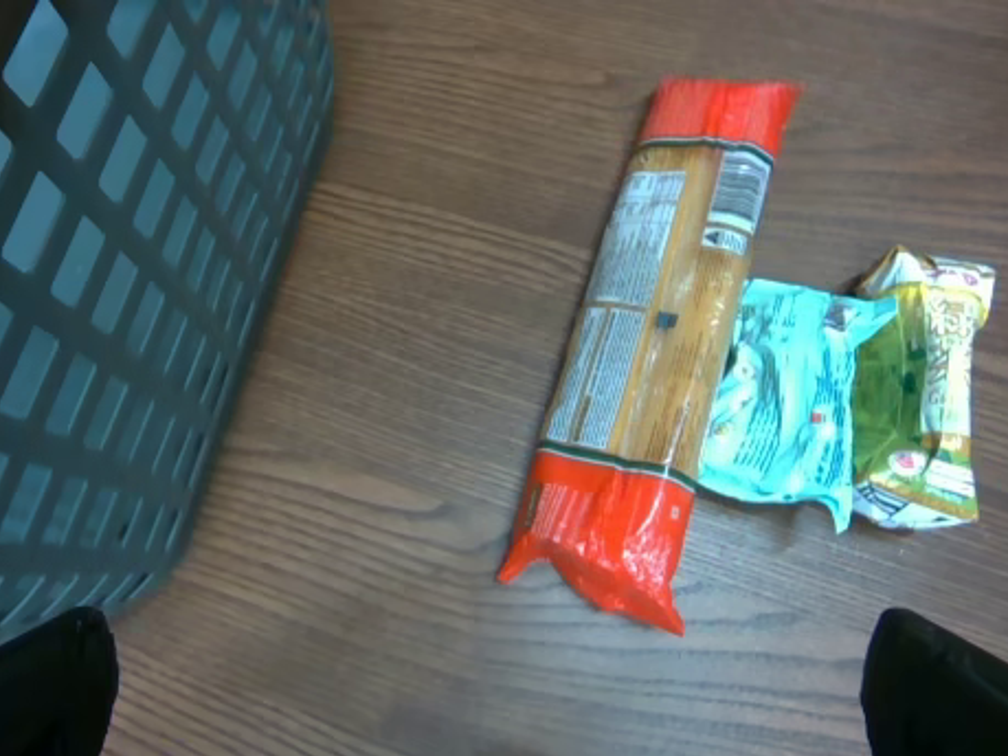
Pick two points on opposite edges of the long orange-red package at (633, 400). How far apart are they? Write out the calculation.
True size ≈ 28.4 cm
Edge pixels: (591, 601), (703, 79)
Size in pixels = sqrt((703 - 591)^2 + (601 - 79)^2) = 534 px
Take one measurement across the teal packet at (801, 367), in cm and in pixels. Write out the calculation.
True size ≈ 10.9 cm
Edge pixels: (771, 502), (818, 292)
Size in pixels = sqrt((818 - 771)^2 + (502 - 292)^2) = 215 px
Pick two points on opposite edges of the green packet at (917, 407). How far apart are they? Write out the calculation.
True size ≈ 13.2 cm
Edge pixels: (909, 529), (927, 257)
Size in pixels = sqrt((927 - 909)^2 + (529 - 257)^2) = 273 px
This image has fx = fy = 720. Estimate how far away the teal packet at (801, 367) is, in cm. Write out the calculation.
Distance from the camera = focal length * true size / size in pixels = 720 * 10.9 / 215 = 36.5 cm
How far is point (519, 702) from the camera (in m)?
0.341
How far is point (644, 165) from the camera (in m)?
0.389
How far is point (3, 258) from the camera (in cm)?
17.9
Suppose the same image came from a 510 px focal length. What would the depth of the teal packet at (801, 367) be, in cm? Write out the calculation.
Distance from the camera = focal length * true size / size in pixels = 510 * 10.9 / 215 = 25.9 cm
